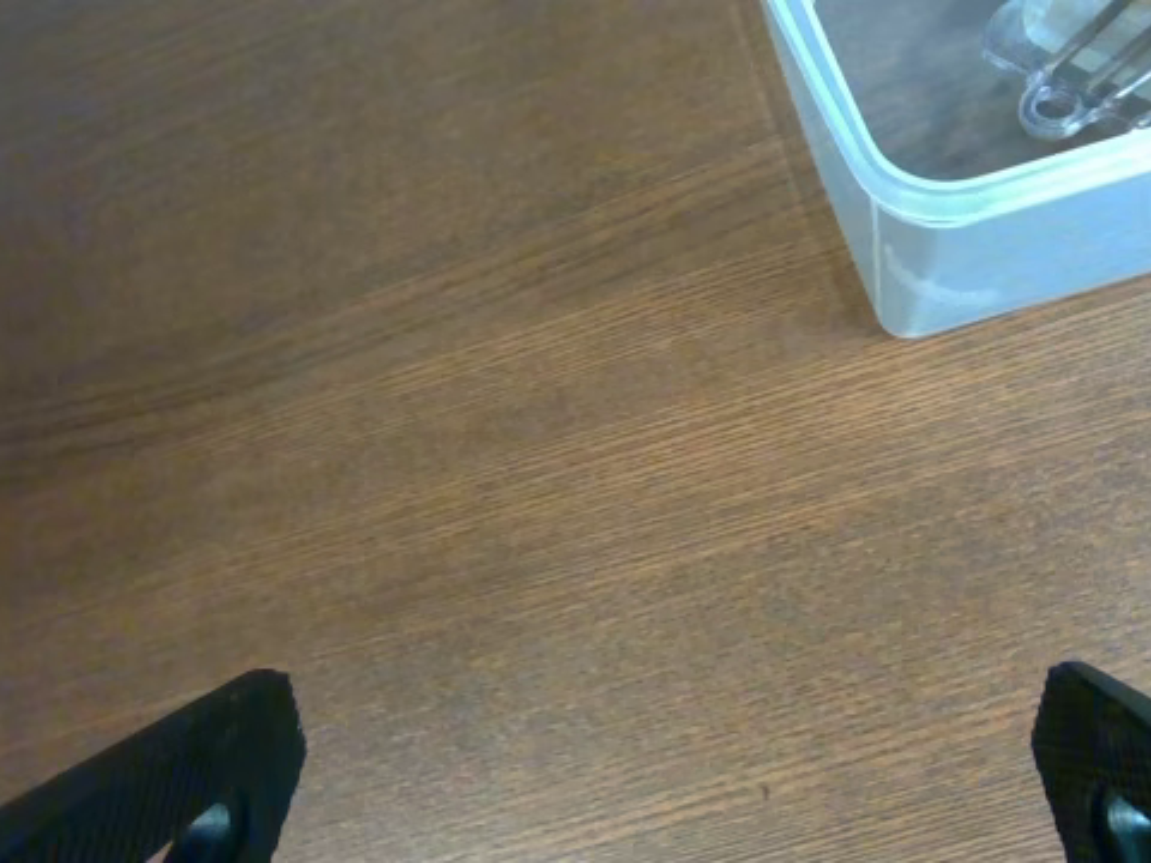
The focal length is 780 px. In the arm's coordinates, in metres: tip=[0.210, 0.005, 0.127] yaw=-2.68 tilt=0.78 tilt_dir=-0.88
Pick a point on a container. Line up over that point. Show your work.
Container: pixel (998, 219)
Going straight down, the gripper lands at: (773, 689)
Offset right in the image ≈ 0.056 m
Offset up in the image ≈ 0.092 m
Image right, in the arm's axes = (cos(yaw), sin(yaw)) = (cos(-2.68), sin(-2.68)) = (-0.895, -0.445)
Image up, in the arm's axes = (-sin(yaw), cos(yaw)) = (0.445, -0.895)
Move = offset right × image right + offset up × image up = 0.056 × (-0.895, -0.445) + 0.092 × (0.445, -0.895) = (-0.009, -0.107) m
Goal = tip + move = (0.210, 0.005) + (-0.009, -0.107) = (0.201, -0.102) m
Length of the move = √((-0.009)² + (-0.107)²) = 0.107 m
Lined up before moving (within 0.02 m)? 0.107 ≥ 0.02, so no
